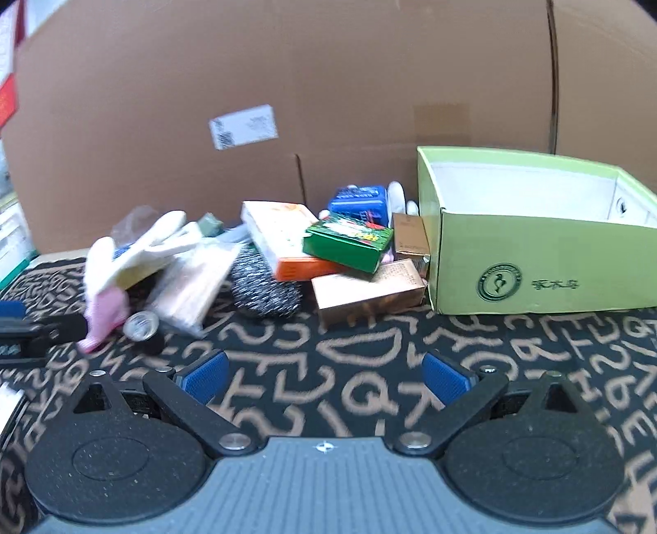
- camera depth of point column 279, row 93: 30.4 cm
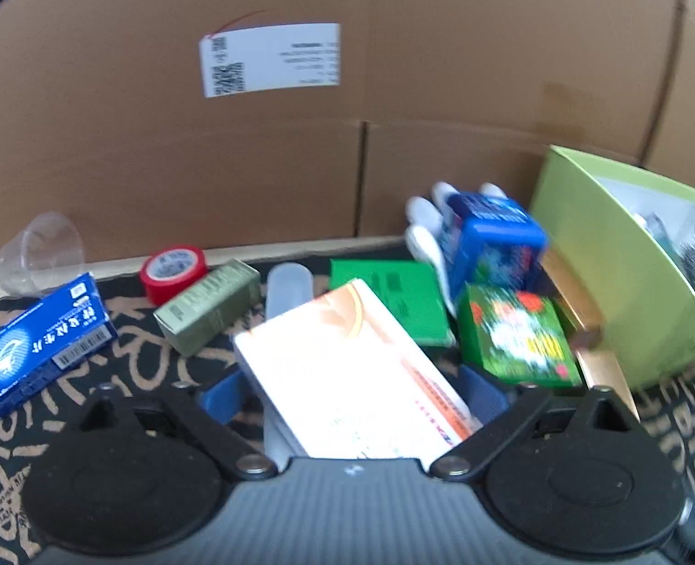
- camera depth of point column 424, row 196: 25.7 cm
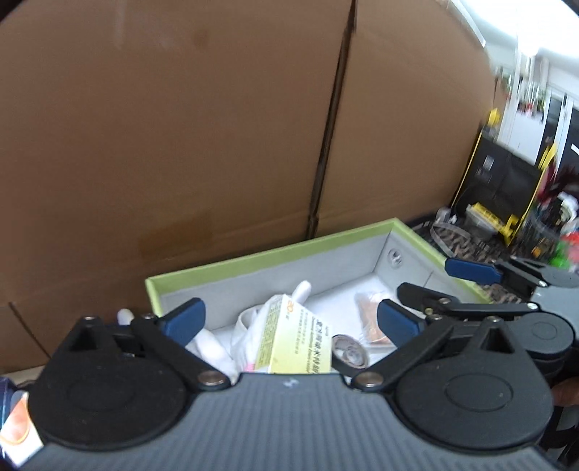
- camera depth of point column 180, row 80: 15.5 cm
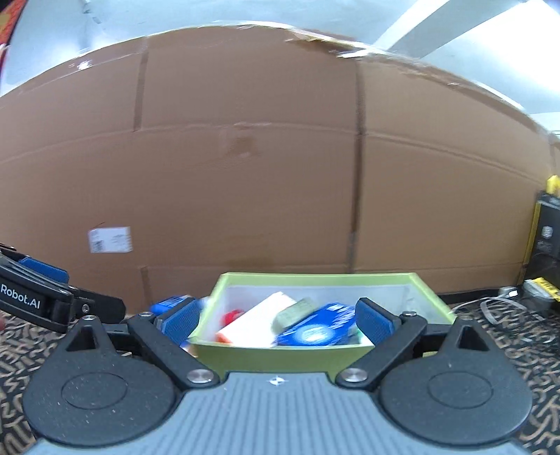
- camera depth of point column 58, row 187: 34.0 cm
